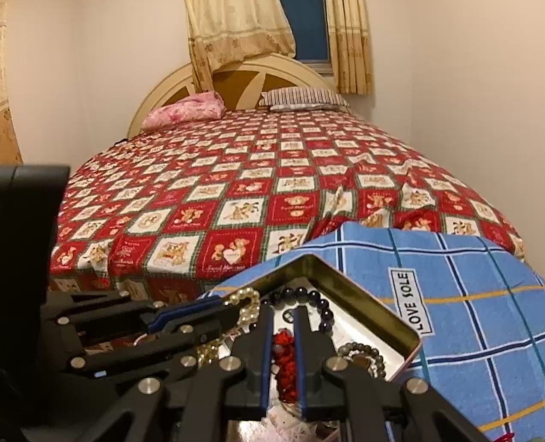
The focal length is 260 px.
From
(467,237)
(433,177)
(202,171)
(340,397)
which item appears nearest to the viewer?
(340,397)

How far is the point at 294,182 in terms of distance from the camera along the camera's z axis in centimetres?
54.5

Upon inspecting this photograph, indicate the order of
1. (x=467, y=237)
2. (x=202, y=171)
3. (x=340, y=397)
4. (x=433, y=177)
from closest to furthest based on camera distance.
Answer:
(x=340, y=397) < (x=467, y=237) < (x=433, y=177) < (x=202, y=171)

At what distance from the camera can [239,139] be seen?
1058 millimetres

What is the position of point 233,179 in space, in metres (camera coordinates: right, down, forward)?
(-0.089, -0.096, 0.597)

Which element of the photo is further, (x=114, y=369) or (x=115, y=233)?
(x=115, y=233)

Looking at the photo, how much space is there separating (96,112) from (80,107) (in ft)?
0.659

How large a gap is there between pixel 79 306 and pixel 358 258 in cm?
28.6

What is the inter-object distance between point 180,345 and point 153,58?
2.445m

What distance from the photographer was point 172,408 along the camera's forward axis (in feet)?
0.195

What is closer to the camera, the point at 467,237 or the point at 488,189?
the point at 467,237

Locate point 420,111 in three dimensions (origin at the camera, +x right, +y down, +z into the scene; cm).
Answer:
(125.6, -98.1, 187.3)

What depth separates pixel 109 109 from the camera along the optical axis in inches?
77.41

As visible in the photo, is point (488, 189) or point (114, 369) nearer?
point (114, 369)

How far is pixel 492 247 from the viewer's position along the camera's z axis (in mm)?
287

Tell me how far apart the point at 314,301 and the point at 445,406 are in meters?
0.214

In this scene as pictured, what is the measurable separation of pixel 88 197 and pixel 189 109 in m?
1.187

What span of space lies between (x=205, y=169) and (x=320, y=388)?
0.715m

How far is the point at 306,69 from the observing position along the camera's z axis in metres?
1.888

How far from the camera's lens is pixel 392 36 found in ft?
5.618

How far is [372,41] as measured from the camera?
1.760 meters

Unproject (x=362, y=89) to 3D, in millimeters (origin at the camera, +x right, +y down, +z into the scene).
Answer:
(736, -1112, 1906)

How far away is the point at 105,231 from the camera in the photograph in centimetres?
48.0
